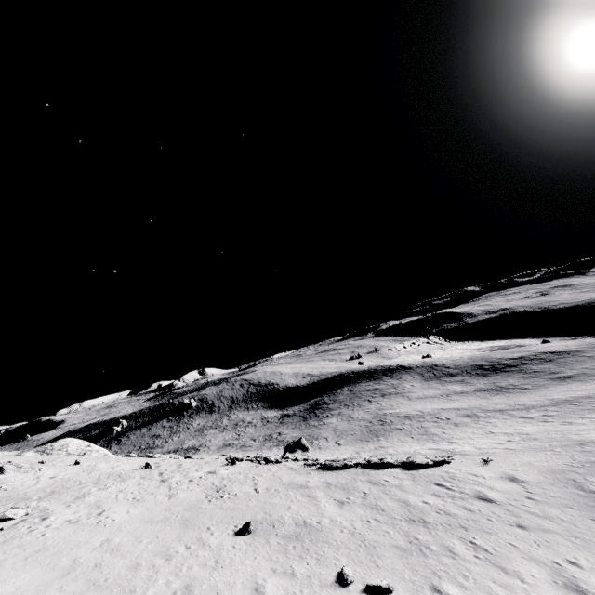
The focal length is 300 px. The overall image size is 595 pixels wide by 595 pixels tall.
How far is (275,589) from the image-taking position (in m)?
8.41

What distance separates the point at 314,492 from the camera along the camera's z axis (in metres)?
15.8

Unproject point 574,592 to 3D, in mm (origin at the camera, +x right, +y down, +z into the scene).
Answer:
(7496, 8000, 8062)

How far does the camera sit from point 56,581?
8.72 m

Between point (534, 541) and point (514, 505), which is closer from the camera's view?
point (534, 541)

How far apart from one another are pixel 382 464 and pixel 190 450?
5894cm

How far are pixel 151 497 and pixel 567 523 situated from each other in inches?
749

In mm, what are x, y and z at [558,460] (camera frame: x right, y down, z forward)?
(15134, 9469, 17266)

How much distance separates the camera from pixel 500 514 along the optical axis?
12.0 meters

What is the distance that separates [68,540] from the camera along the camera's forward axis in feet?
37.2

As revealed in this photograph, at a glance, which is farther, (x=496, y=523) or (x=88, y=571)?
(x=496, y=523)

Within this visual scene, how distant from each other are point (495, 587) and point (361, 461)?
1301 cm

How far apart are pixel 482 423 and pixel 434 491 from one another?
945 inches

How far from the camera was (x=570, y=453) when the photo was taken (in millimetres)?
18453

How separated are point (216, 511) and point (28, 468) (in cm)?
1970

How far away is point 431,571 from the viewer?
360 inches

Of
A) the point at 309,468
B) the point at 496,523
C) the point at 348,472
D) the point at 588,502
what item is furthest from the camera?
the point at 309,468

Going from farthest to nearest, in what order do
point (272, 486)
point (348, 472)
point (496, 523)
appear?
point (348, 472) > point (272, 486) > point (496, 523)

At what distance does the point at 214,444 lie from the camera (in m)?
64.9

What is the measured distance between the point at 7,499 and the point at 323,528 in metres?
17.3

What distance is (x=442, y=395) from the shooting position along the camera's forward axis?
54875mm

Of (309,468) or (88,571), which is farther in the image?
(309,468)

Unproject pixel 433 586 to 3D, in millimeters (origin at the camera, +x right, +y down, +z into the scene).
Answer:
(3891, 8248, 8500)
